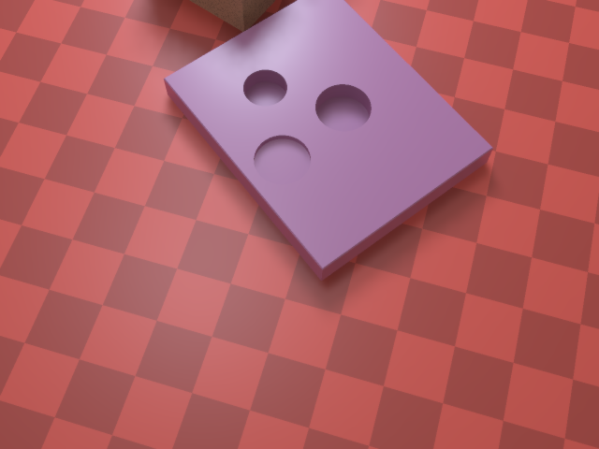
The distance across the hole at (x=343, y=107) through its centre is 2.7 centimeters.
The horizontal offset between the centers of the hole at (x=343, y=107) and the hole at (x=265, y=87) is 3.9 centimeters.
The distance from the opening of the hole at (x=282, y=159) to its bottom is 0.3 centimeters.
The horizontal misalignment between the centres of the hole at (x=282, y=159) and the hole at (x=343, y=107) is 4.1 centimeters.
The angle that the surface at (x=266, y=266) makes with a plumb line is 90°.
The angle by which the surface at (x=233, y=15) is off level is 90°.
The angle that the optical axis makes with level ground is 65°.
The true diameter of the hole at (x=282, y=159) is 2.7 centimeters.
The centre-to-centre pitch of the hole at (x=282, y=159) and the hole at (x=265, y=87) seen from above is 4.1 centimeters.
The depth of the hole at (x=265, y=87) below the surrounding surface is 1.0 centimeters.
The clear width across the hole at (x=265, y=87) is 2.2 centimeters.
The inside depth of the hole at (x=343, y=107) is 1.0 centimeters.
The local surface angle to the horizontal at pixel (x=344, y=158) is 0°.
